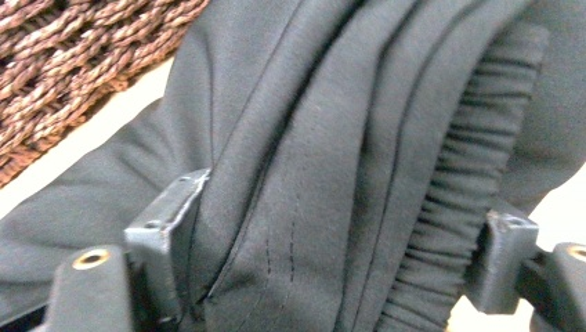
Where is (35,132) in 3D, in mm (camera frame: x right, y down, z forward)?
(-127, -17, 148)

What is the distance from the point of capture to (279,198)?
70mm

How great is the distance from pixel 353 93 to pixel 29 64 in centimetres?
15.2

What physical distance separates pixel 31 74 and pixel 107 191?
7.4 centimetres

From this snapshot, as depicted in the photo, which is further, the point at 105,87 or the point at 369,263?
the point at 105,87

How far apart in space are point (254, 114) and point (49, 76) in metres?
0.130

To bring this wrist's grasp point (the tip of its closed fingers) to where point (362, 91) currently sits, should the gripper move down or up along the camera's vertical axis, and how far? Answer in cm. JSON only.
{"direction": "up", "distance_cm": 2.2}

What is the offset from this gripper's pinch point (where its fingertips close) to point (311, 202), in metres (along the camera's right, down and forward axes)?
(-0.005, 0.002, -0.045)

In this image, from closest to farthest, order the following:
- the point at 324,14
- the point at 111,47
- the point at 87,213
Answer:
the point at 324,14
the point at 87,213
the point at 111,47

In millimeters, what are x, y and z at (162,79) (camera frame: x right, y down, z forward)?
(-68, -45, 157)

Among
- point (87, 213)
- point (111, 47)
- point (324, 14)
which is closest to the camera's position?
point (324, 14)

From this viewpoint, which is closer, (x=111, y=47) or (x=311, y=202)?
(x=311, y=202)

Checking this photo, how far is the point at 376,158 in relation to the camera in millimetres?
67

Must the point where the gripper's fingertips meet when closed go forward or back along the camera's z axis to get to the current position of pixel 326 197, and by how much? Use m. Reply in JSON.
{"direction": "back", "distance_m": 0.046}

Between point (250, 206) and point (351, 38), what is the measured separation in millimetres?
45

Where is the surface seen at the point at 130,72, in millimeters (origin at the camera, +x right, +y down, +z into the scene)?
(-84, -48, 156)

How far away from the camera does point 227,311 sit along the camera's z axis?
7.3cm

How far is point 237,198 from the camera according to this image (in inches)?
2.85

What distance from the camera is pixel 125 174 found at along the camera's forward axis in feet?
0.392

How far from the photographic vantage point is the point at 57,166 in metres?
0.152

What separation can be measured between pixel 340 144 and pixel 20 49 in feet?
0.498

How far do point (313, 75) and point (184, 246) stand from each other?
0.051 metres

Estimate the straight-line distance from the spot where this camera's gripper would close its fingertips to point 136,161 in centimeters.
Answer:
7.4

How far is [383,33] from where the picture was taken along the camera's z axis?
6.4 cm

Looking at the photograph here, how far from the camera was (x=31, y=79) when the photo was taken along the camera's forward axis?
13.9 cm

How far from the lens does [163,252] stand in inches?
2.59
